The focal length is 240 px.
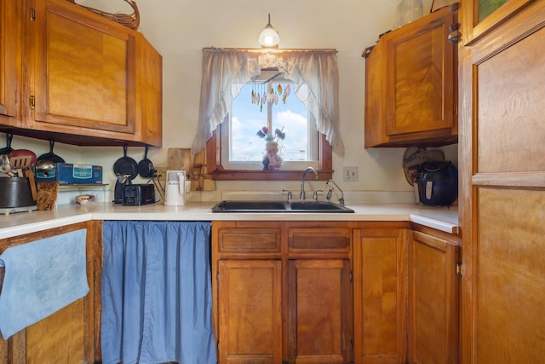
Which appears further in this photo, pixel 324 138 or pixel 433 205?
pixel 324 138

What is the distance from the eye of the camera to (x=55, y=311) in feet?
3.54

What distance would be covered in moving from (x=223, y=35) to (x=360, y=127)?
1.28 m

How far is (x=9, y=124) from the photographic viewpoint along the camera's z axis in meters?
1.15

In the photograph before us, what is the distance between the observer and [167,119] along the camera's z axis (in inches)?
72.7

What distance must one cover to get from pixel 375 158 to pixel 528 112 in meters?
1.16

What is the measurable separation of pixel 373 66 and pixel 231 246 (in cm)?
154

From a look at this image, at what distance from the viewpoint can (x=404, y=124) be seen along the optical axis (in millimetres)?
1466

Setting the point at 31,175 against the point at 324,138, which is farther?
the point at 324,138

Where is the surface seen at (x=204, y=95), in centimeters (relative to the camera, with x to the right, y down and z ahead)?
(-50, -64, 177)

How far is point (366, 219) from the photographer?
1273 mm

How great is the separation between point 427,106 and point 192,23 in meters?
1.77

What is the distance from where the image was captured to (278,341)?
1261mm

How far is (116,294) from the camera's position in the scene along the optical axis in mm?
1287

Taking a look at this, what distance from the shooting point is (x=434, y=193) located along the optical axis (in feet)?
4.98

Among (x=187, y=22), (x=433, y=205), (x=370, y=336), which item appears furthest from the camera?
(x=187, y=22)

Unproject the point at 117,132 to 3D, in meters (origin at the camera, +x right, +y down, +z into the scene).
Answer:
(-0.97, -0.31, 1.50)

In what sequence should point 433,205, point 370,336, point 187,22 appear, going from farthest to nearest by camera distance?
point 187,22, point 433,205, point 370,336

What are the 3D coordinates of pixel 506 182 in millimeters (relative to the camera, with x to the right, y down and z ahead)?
(734, 3, 748)

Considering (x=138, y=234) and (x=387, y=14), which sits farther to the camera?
(x=387, y=14)

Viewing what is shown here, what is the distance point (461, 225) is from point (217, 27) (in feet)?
6.59

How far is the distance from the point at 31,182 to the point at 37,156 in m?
0.36

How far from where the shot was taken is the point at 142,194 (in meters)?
1.63
